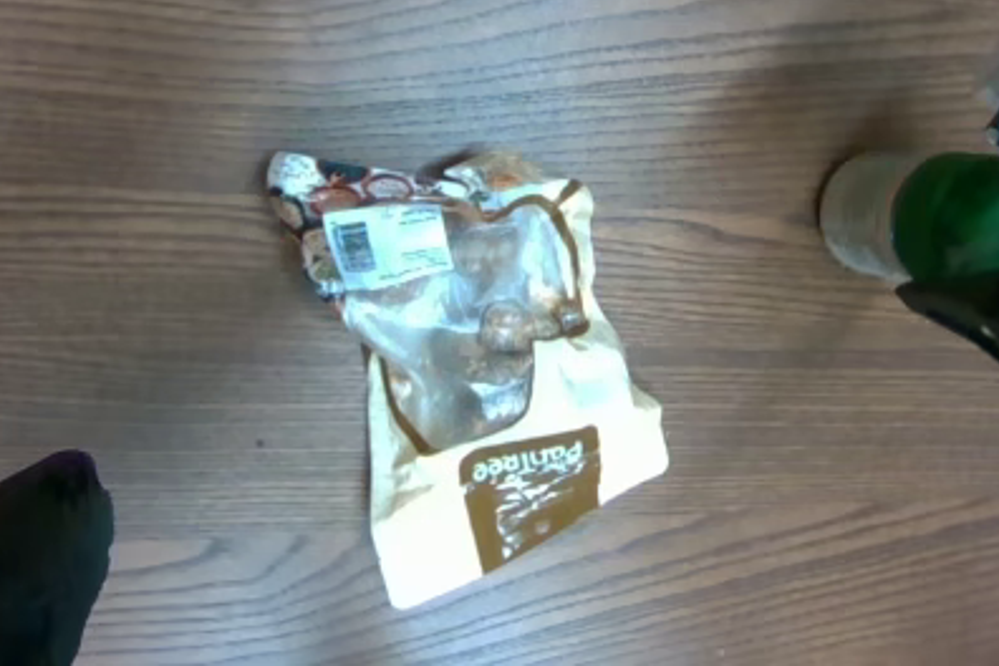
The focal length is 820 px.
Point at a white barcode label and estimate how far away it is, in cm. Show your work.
Position in the image: (389, 240)
Edges: (335, 254), (446, 232)
Size in pixels = sqrt((446 - 335)^2 + (254 - 232)^2) = 113 px
True size: about 4.8 cm
Distance from the camera = focal length * true size / size in pixels = 820 * 4.8 / 113 = 34.8 cm
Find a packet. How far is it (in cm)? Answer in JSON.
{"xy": [513, 422], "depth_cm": 37.0}
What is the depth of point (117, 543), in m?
0.37
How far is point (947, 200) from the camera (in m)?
0.36
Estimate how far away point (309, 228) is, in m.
0.35
